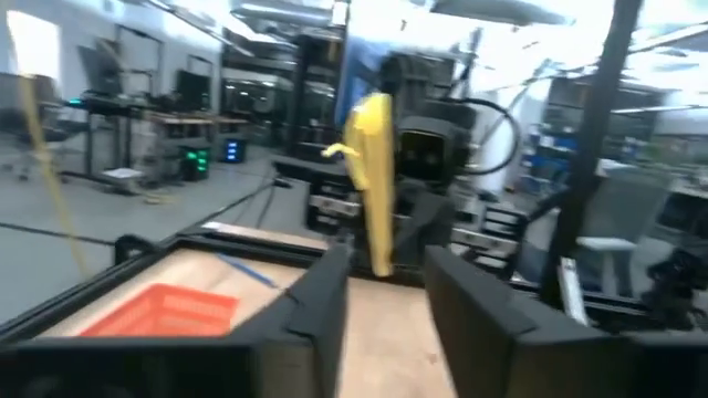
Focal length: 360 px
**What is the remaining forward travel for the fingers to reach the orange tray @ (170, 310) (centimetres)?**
around 27.3cm

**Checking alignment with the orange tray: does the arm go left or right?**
left

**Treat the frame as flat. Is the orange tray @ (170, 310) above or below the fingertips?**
below

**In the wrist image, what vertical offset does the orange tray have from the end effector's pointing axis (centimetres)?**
22.2cm down

